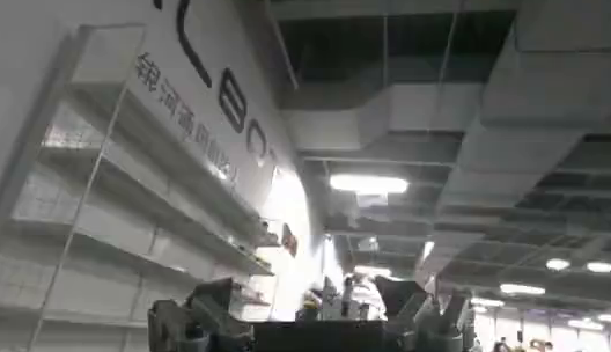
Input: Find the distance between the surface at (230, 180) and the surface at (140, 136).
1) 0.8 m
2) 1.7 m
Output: 2
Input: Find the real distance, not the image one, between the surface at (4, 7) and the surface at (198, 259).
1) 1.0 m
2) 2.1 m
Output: 2
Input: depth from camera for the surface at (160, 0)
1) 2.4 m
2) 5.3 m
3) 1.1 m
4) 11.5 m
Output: 1
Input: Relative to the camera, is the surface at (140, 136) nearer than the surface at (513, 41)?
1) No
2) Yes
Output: 2
